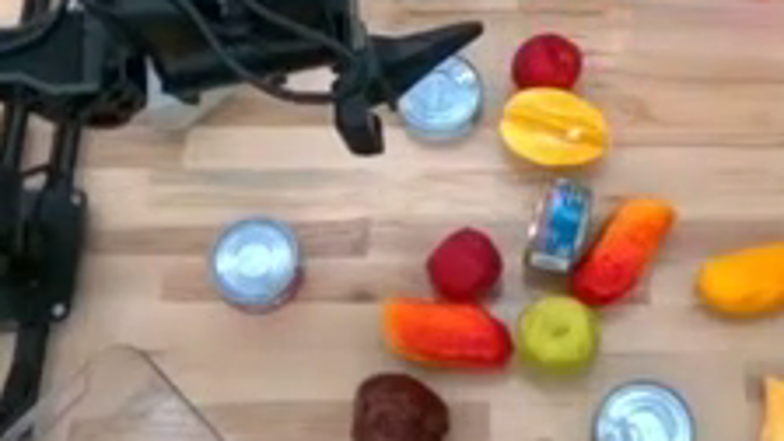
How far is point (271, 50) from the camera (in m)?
0.712
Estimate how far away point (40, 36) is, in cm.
71.5
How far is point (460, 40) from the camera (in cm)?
71.8
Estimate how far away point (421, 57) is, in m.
0.718
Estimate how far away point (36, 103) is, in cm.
72.0
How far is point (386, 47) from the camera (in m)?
0.696
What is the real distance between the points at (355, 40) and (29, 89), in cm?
20.8
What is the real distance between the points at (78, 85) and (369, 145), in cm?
18.9
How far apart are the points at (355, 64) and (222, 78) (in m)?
0.096
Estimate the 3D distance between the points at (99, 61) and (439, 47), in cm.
21.8
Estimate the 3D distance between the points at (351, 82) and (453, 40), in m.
0.075
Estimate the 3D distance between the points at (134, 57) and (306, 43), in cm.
10.6
